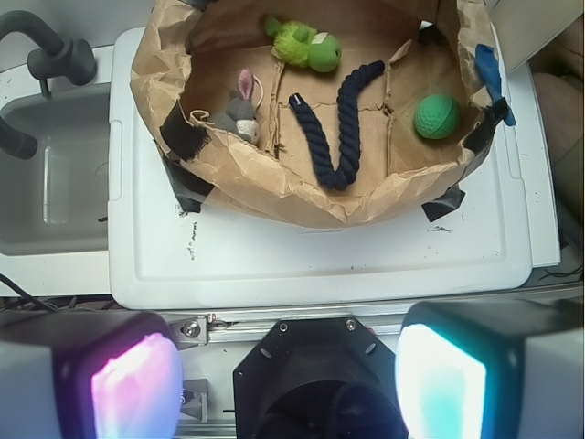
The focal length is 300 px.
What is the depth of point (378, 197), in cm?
16.8
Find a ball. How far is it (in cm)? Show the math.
Pixel: (438, 115)
Opposite edges: (414, 117), (460, 117)
Size in the image = 460 - 414 = 46 px
Physical size ~ 3.8 cm
Distance = focal length * physical size / size in the image = 300 * 3.8 / 46 = 24.8 cm
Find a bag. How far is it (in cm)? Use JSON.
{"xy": [275, 187], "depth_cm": 16.8}
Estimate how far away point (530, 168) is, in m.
0.28
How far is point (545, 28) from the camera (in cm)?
22.7
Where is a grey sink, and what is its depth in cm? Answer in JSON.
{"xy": [55, 183], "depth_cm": 32.3}
